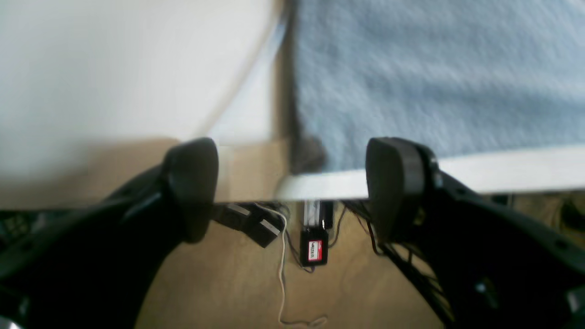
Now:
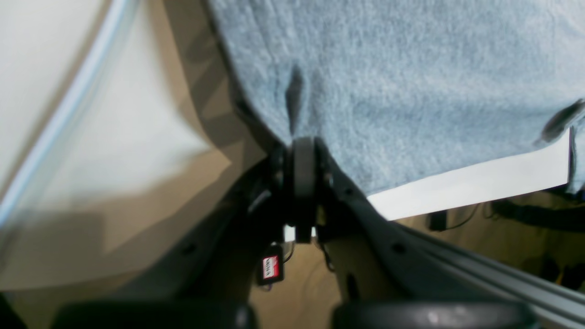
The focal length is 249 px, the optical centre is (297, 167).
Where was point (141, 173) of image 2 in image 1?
[243, 121]
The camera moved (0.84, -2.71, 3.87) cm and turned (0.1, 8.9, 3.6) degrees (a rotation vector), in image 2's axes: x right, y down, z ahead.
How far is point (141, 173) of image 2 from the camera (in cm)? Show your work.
Match in image 1: (243, 121)
Lens distortion: small
Corrected for the turn = (243, 121) rotated by (-0.1, -8.9, -3.6) degrees = (198, 124)
Disparity in x = 198 - 141 = 57 px
Pixels from centre = 198 - 297 = -99 px
Depth = (focal length * move right - pixels from centre * move ahead) / disparity = (249 * 0.84 - (-99) * 3.87) / 57 = (209.16 - (-383.13)) / 57 = 592.29 / 57 = 10.4 cm
